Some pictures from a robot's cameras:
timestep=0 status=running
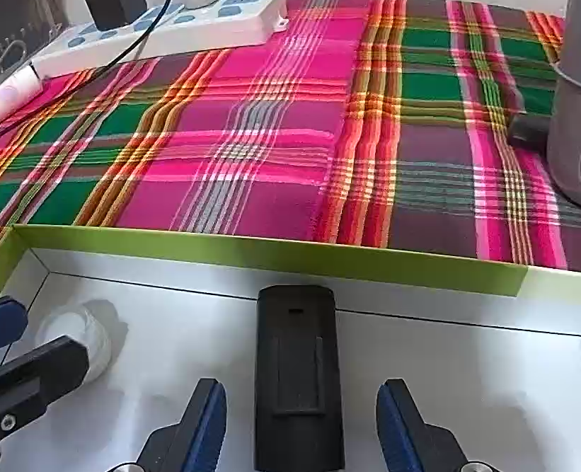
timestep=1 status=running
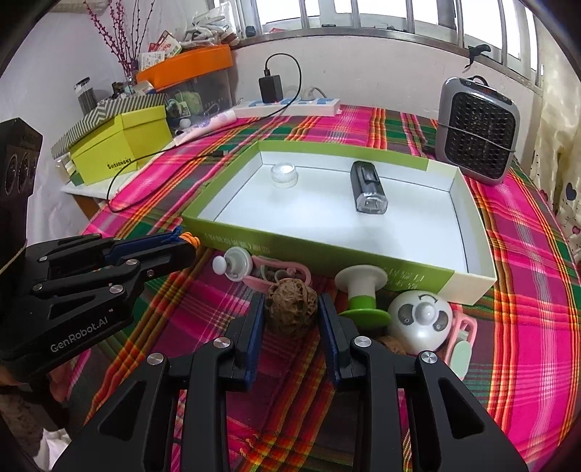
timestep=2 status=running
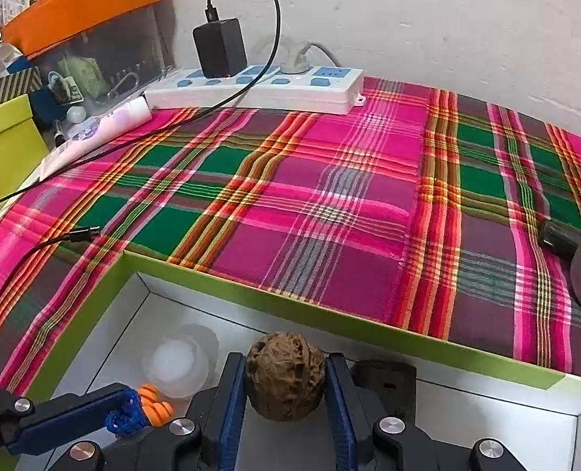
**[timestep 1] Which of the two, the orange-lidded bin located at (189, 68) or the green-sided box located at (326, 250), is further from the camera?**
Between the orange-lidded bin located at (189, 68) and the green-sided box located at (326, 250), the object deeper in the scene is the orange-lidded bin.

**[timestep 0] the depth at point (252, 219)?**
Along the camera's viewing axis, point (252, 219) is 0.190 meters out.

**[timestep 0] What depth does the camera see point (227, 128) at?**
Point (227, 128) appears at a camera distance of 0.242 meters.

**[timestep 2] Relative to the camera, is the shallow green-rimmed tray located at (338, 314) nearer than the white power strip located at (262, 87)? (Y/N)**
Y

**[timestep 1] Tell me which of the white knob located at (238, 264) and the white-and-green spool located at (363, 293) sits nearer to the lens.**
When the white knob located at (238, 264) and the white-and-green spool located at (363, 293) are compared by distance to the camera, the closer is the white-and-green spool.

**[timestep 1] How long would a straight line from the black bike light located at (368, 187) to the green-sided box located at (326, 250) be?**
The distance separating the black bike light located at (368, 187) and the green-sided box located at (326, 250) is roughly 0.092 meters.

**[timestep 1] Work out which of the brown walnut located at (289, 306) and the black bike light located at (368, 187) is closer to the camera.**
Comparing the brown walnut located at (289, 306) and the black bike light located at (368, 187), the smaller distance from the camera belongs to the brown walnut.

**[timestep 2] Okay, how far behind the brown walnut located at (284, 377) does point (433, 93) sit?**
Relative to the camera, point (433, 93) is deeper than the brown walnut located at (284, 377) by 0.234 meters.

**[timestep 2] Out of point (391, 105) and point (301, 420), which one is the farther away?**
In terms of distance to the camera, between point (391, 105) and point (301, 420) the larger belongs to point (391, 105).

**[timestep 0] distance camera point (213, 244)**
Relative to the camera, point (213, 244) sits at a depth of 0.143 meters.

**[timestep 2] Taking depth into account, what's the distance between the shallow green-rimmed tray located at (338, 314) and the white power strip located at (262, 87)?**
distance from the shallow green-rimmed tray located at (338, 314) to the white power strip located at (262, 87) is roughly 0.265 meters

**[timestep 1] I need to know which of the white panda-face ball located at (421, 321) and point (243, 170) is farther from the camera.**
Between the white panda-face ball located at (421, 321) and point (243, 170), the more distant from the lens is point (243, 170).

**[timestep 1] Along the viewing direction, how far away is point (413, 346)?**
From the look of it, point (413, 346) is 0.107 meters from the camera.

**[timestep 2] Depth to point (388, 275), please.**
The distance from the camera to point (388, 275) is 0.165 meters.

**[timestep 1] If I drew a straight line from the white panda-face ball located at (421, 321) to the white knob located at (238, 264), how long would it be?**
From the white panda-face ball located at (421, 321) to the white knob located at (238, 264) it is 0.127 meters.

